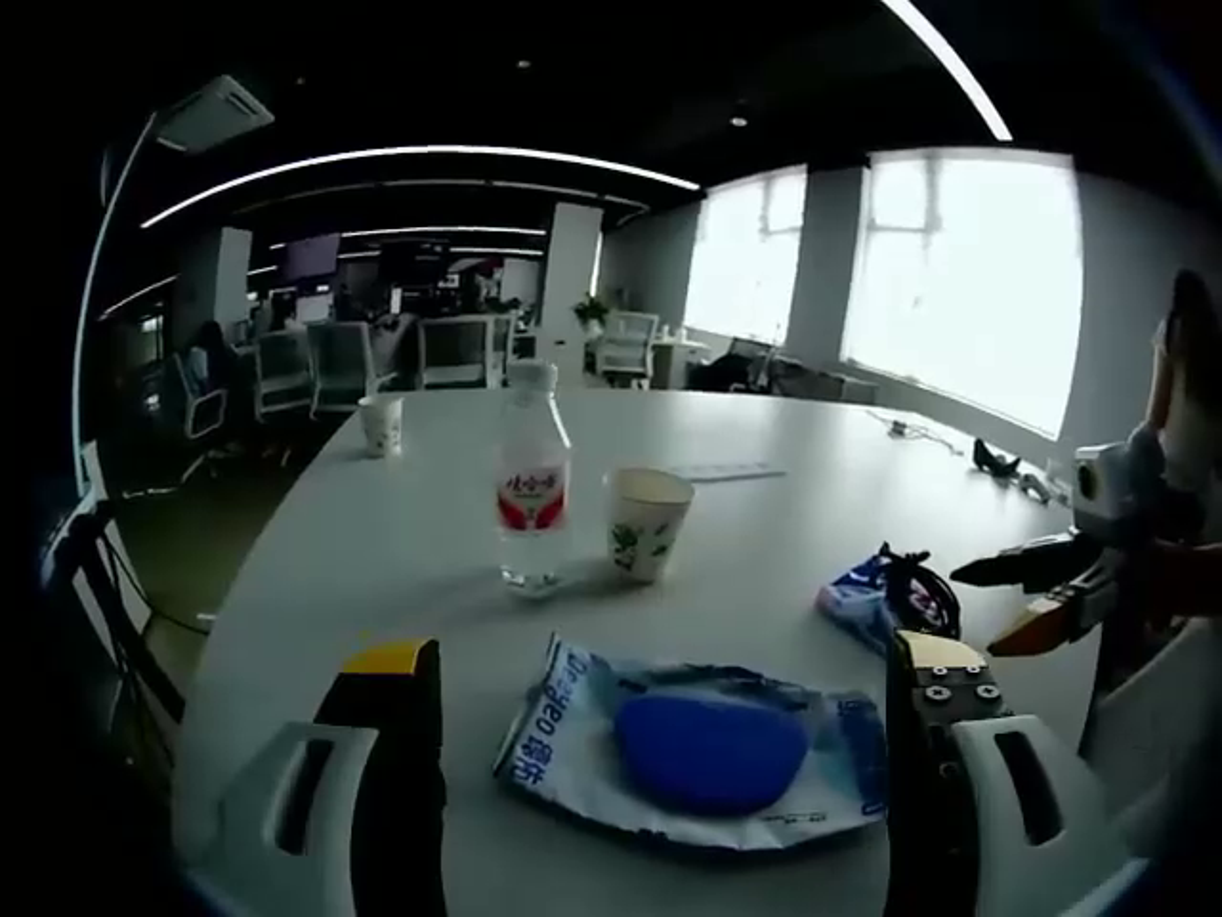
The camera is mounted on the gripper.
Let me know whether the paper cup at (x=642, y=511) exceeds 130 mm in width. No.
Range to the paper cup at (x=642, y=511), in mm? Just the number. 301
How long is the paper cup at (x=642, y=511) at its longest point, in mm? Just the number. 90
